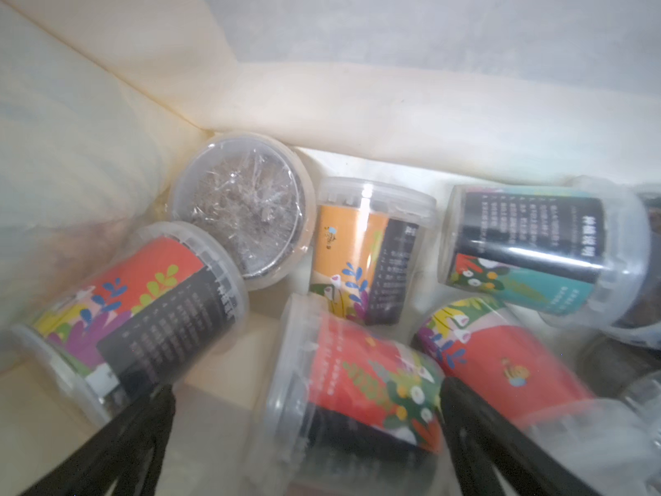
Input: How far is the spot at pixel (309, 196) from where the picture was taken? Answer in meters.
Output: 0.156 metres
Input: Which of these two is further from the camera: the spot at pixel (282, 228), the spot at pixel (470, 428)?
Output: the spot at pixel (282, 228)
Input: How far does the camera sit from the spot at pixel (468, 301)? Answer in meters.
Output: 0.157 metres
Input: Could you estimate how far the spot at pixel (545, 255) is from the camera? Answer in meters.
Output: 0.133 metres
